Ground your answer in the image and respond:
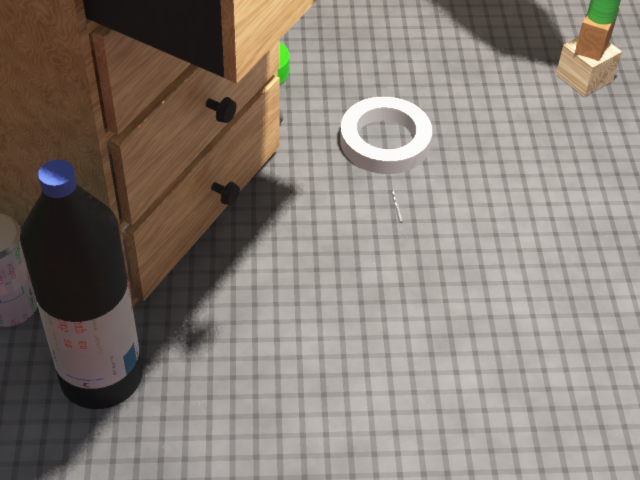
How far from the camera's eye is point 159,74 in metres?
1.055

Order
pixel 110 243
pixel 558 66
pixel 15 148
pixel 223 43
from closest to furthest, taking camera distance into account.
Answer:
1. pixel 223 43
2. pixel 110 243
3. pixel 15 148
4. pixel 558 66

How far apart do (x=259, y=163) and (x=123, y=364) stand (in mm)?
347

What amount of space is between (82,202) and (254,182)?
16.60 inches

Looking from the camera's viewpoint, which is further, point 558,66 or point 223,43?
point 558,66

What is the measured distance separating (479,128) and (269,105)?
29.5cm

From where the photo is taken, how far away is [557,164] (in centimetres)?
140.2

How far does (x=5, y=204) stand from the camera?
1.217 m

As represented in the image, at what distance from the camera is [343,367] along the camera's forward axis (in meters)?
1.198

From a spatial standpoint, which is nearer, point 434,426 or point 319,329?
point 434,426

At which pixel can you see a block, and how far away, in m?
(593, 38), 1.427 m

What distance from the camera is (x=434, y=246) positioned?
1.310 meters

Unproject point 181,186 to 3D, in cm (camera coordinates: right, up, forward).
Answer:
(-14.9, 5.7, 119.6)

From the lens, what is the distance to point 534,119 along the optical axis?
1454 mm

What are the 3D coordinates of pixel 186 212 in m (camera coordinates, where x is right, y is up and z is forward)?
(-0.148, 0.030, 1.234)

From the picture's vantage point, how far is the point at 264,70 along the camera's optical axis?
1.260m

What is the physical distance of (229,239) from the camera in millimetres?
1308

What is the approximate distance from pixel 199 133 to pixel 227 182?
0.417 feet
